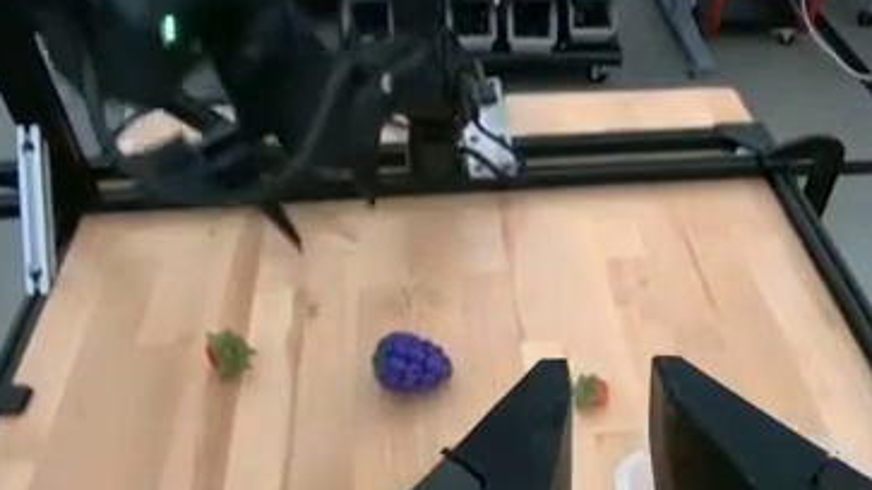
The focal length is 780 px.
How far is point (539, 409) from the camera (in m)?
0.09
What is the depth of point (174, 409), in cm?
61.6
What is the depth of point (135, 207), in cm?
78.6
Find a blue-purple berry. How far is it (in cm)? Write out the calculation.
Pixel: (414, 368)
Endpoints: (373, 362), (450, 362)
Size in pixels = 450 − 373 = 77 px
True size ≈ 6.1 cm
Distance = focal length × true size ÷ size in pixels = 780 × 6.1 ÷ 77 = 61.8 cm
